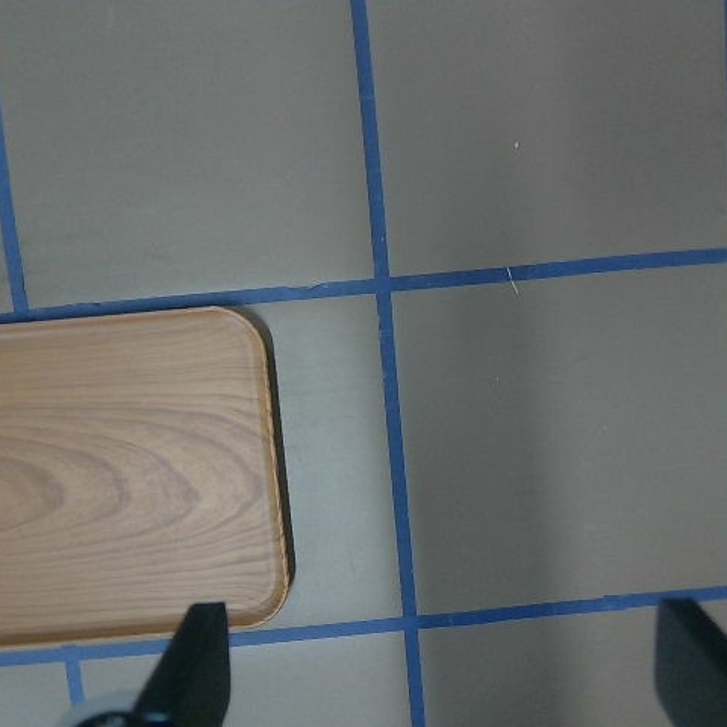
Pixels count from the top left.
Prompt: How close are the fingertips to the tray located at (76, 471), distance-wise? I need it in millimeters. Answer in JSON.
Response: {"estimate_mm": 393}

